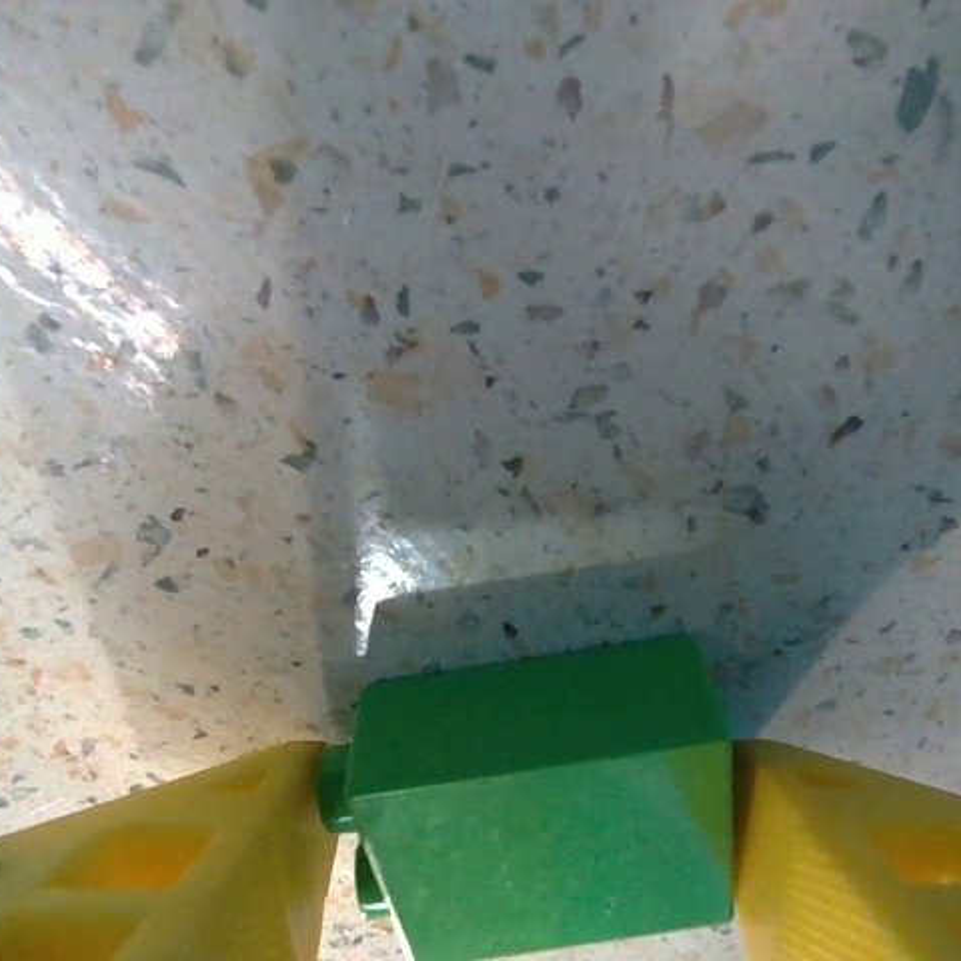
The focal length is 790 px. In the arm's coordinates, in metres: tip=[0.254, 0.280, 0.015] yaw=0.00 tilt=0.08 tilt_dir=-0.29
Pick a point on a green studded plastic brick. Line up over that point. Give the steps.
Green studded plastic brick: pixel (539, 801)
Spot straight below the gripper: (529, 779)
Gap right in the picture ≈ 0.000 m
Gap up in the picture ≈ 0.010 m (as if seen from straight overhead; perspective puts the point's pixel below the landing spot)
Picture right, in the arm's axes = (cos(yaw), sin(yaw)) = (cos(0.00), sin(0.00)) = (1.000, 0.000)
Picture up, in the arm's axes = (-sin(yaw), cos(yaw)) = (0.000, 1.000)
Move = gap right * picture right + gap up * picture up = 0.000 * (1.000, 0.000) + 0.010 * (0.000, 1.000) = (0.000, 0.010) m
Target = tip + move = (0.254, 0.280) + (0.000, 0.010) = (0.254, 0.290) m
Length of the move = sqrt(0.000^2 + 0.010^2) = 0.010 m
Lined up to begin with (within 0.02 m)? 0.010 < 0.02, so yes
